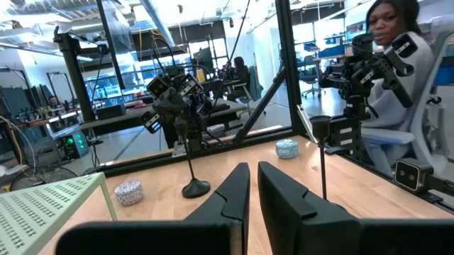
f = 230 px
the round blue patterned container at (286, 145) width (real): 2.3 inches
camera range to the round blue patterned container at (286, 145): 24.6 inches
